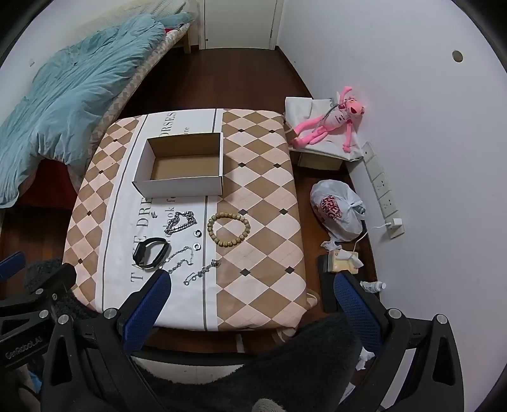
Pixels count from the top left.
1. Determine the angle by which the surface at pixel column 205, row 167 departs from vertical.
89°
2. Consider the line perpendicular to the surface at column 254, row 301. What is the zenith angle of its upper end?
0°
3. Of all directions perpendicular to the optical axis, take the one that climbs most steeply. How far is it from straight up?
63°
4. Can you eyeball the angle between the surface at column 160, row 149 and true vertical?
3°
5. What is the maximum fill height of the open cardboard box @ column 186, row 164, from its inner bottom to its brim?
67 mm
